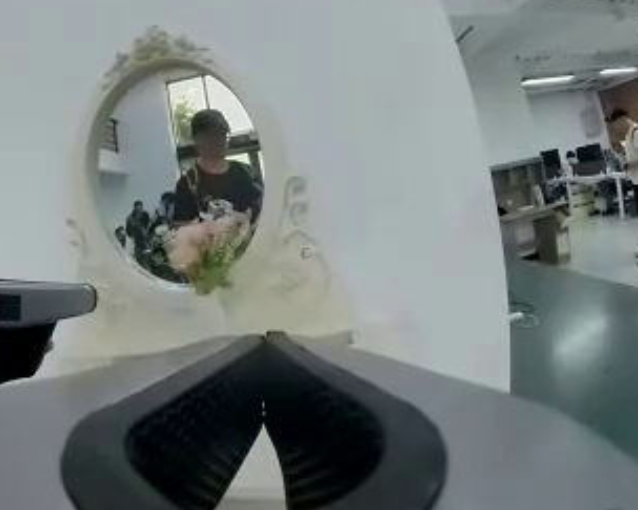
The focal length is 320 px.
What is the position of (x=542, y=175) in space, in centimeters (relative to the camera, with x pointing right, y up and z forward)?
(290.1, 87.5, 367.9)

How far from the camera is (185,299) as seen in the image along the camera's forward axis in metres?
0.750

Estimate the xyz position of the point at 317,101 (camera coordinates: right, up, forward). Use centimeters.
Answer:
(0.5, 37.5, 72.5)

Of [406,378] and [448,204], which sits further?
[448,204]

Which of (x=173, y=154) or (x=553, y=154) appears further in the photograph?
(x=553, y=154)

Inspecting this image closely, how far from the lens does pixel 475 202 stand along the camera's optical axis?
822mm

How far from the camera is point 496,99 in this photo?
3.635m

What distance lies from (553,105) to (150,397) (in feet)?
20.059

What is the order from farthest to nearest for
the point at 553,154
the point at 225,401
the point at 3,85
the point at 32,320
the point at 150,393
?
the point at 553,154, the point at 3,85, the point at 32,320, the point at 225,401, the point at 150,393

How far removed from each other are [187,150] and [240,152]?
14.1 cm

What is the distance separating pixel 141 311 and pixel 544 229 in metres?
4.212

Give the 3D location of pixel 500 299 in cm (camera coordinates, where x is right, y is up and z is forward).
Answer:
(50.9, -13.8, 87.7)

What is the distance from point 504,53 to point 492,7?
5.901ft

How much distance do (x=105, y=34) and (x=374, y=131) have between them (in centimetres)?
79.4

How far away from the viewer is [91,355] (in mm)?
737

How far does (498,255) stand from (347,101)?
584mm

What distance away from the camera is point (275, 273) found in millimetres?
751

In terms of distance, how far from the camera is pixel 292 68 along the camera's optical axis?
27.58 inches

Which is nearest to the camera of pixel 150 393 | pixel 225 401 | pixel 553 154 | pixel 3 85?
pixel 150 393

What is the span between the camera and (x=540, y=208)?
3.569m

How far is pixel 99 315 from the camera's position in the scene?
2.385ft

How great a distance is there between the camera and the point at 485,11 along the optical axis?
2172 millimetres

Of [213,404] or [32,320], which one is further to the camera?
[32,320]
